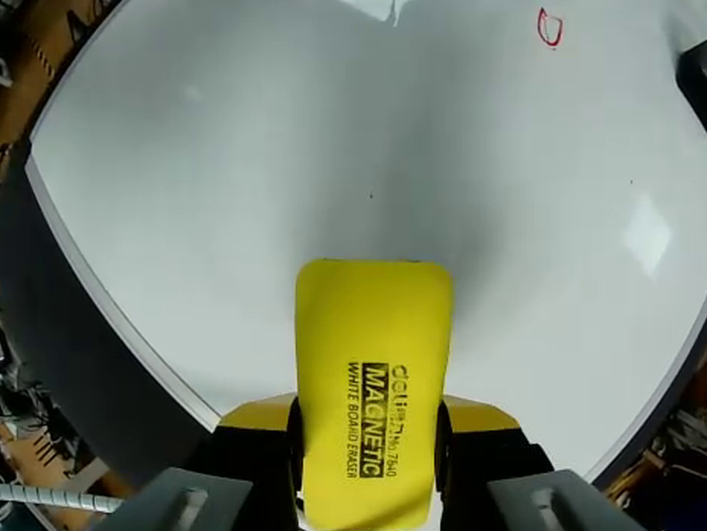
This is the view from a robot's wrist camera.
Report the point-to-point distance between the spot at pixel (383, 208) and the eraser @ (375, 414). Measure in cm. about 10.4 cm
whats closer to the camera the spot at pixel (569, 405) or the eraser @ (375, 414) the eraser @ (375, 414)
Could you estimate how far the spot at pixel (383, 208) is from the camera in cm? about 16.1 cm
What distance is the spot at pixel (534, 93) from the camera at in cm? about 15.0 cm
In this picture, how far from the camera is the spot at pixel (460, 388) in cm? about 16.6 cm
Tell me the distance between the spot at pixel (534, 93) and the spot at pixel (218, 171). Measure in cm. about 19.1 cm
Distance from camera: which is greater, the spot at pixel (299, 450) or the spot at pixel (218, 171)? the spot at pixel (218, 171)
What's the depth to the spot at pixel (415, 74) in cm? about 15.4 cm
